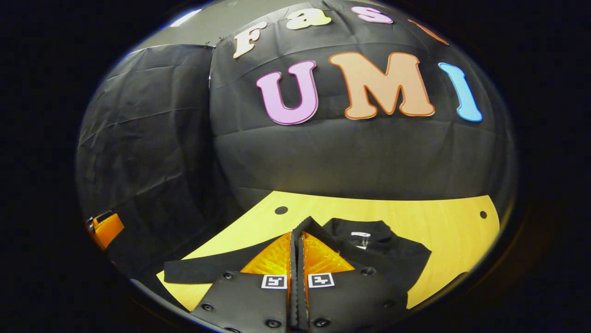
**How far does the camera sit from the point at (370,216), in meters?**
About 0.46 m.

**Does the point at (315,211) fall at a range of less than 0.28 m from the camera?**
Nope.

